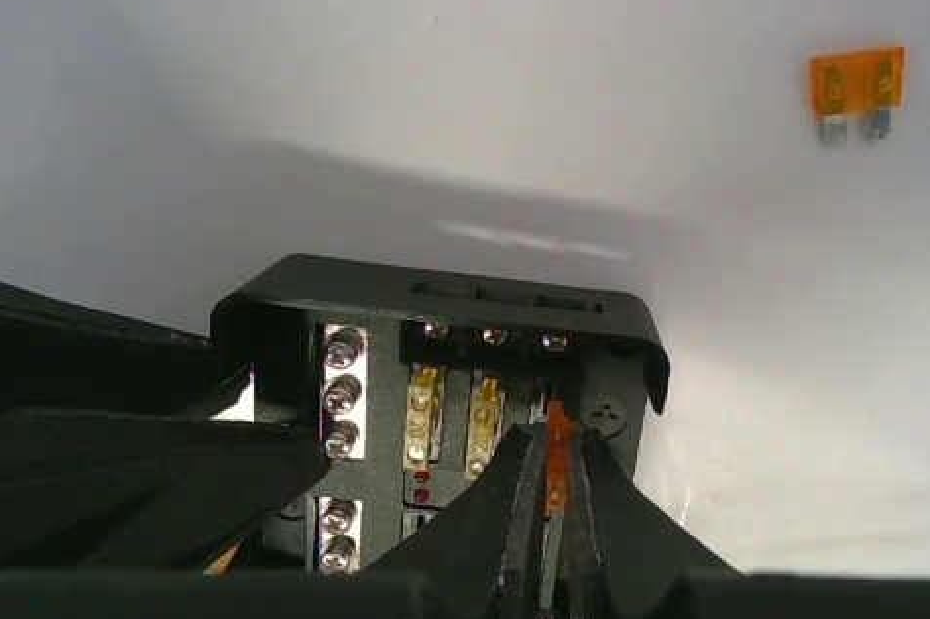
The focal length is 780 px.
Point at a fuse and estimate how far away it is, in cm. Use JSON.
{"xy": [860, 81], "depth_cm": 15.9}
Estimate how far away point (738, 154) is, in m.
0.167
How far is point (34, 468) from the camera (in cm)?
10.9
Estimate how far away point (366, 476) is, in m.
0.166
